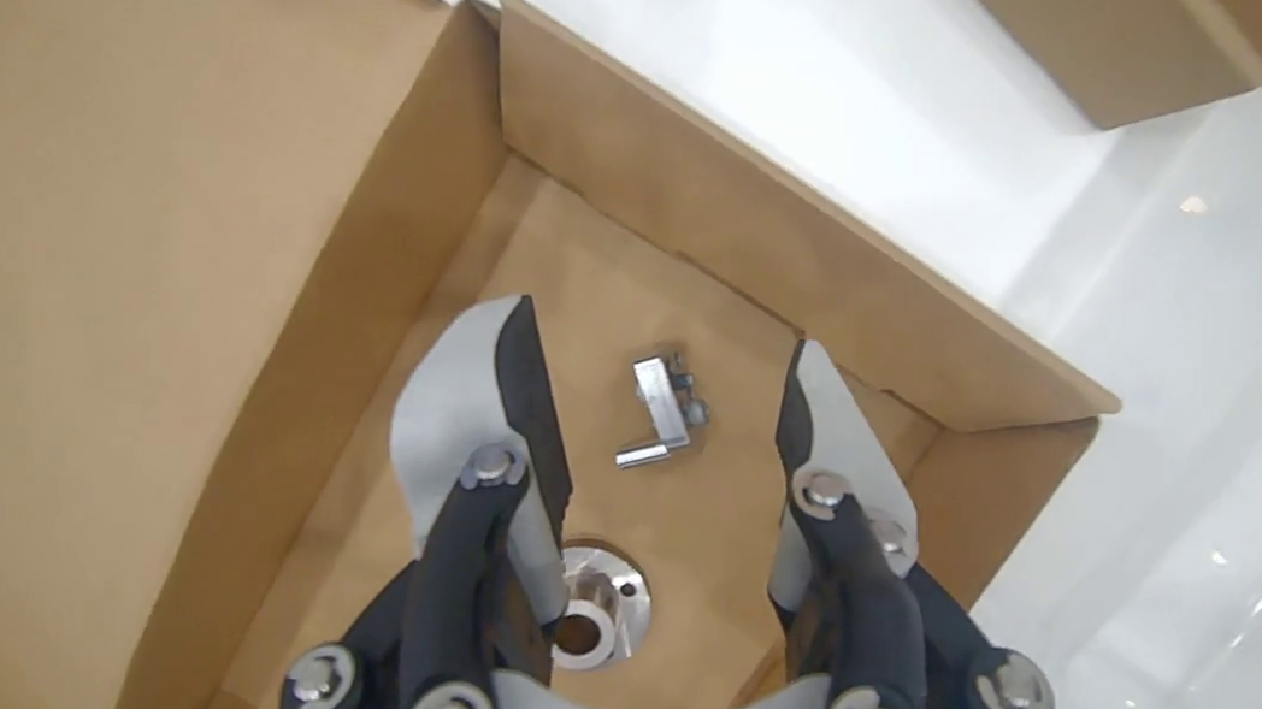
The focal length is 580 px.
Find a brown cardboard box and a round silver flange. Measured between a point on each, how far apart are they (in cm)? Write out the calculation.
Brown cardboard box: pixel (195, 175), depth ≈ 16.2 cm
Round silver flange: pixel (602, 625), depth ≈ 22.5 cm
Difference across the image ≈ 19.6 cm
Depth difference = 22.5 - 16.2 = 6.3 cm
Straight-line distance = √(difference across the image² + depth difference²) = √(19.6² + 6.3²) = 20.6 cm
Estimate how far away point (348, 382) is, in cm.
20.2
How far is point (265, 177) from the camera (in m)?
0.158
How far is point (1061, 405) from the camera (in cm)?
16.5
